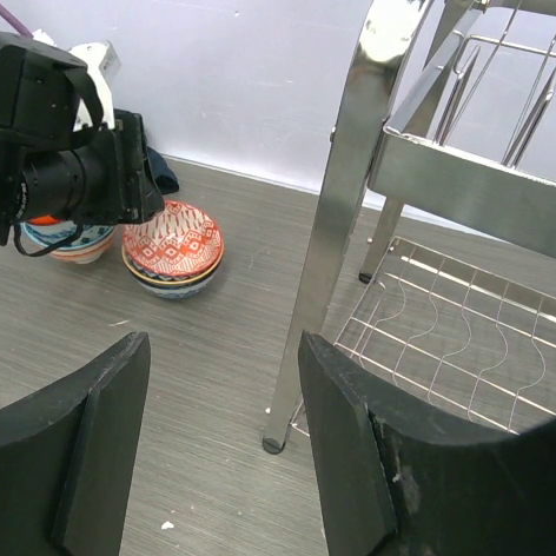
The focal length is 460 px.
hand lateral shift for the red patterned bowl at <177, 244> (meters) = 0.064 to the left
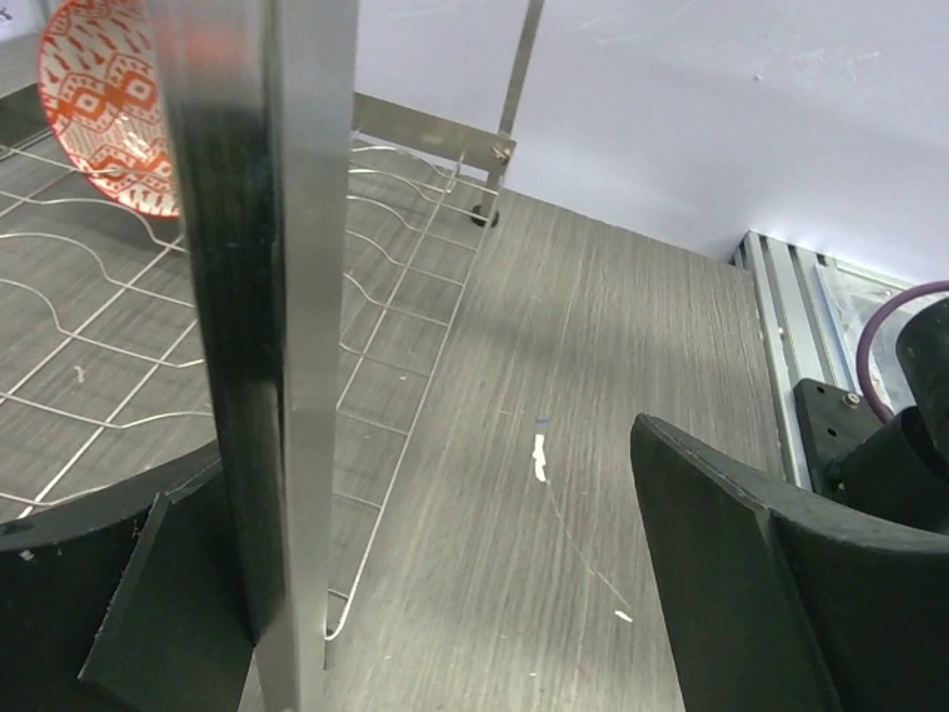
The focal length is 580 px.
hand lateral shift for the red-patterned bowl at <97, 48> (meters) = 0.208 to the left
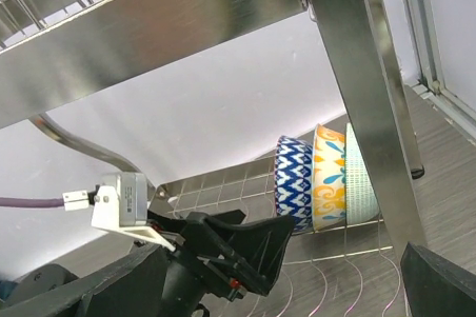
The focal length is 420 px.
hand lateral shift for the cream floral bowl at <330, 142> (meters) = 0.045 to the right
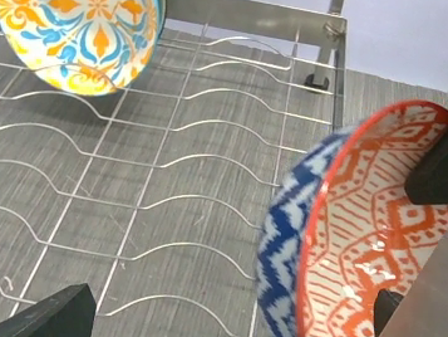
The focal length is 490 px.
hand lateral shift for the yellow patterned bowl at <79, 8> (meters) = 0.119 to the left
